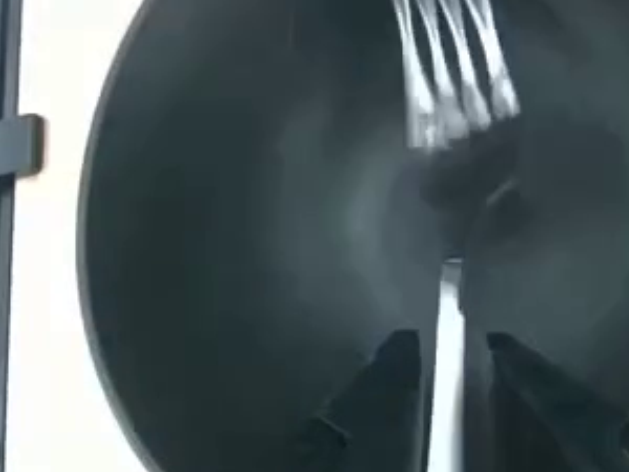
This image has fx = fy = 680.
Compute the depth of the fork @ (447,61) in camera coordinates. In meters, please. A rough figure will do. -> 0.17 meters
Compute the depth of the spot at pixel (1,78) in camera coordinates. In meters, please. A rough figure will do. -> 0.34 meters
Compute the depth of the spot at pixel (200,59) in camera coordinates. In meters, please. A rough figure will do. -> 0.18 meters
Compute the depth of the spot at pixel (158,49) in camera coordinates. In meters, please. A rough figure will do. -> 0.17 meters
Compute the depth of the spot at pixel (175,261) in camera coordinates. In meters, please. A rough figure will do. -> 0.17 meters
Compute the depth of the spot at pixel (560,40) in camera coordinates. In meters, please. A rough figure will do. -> 0.16 meters
